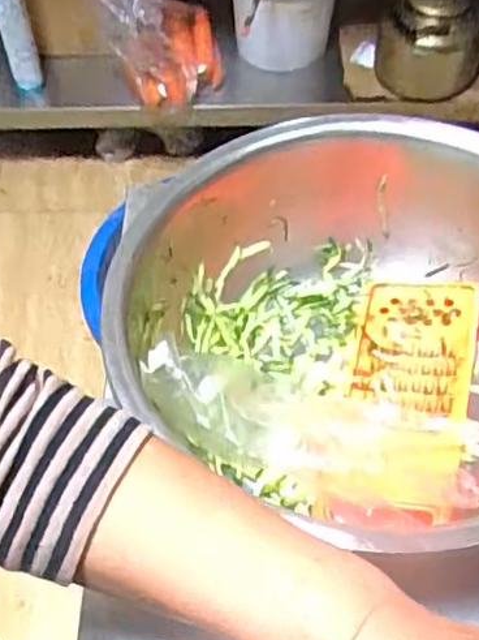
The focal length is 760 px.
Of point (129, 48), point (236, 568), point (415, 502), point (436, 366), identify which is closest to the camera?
point (236, 568)

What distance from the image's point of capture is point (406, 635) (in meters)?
0.26

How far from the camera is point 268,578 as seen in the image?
287 mm

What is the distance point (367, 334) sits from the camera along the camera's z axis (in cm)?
60.2

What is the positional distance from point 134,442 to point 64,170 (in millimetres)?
1657

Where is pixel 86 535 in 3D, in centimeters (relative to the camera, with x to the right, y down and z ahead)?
(-6.3, 8.9, 30.1)

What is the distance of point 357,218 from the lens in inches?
24.78

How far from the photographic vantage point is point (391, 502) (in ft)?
1.48

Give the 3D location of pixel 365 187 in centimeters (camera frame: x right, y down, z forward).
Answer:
(9.5, -9.8, 61.7)

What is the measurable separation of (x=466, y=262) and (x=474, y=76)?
50.20 inches

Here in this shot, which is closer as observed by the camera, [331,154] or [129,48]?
[331,154]

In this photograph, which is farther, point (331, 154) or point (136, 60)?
point (136, 60)

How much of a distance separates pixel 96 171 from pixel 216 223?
4.417ft

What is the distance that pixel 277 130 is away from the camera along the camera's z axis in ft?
1.92

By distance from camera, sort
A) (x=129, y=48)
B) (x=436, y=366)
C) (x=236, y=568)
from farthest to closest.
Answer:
1. (x=129, y=48)
2. (x=436, y=366)
3. (x=236, y=568)

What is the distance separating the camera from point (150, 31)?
1610 mm

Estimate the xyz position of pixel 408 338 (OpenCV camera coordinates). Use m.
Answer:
(0.128, 0.016, 0.595)

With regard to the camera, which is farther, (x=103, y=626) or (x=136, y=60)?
(x=136, y=60)

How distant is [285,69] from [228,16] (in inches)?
6.50

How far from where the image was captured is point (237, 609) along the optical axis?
282 mm

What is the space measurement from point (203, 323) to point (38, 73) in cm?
134.4

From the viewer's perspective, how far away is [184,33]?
65.40 inches

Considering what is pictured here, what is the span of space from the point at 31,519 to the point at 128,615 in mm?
210
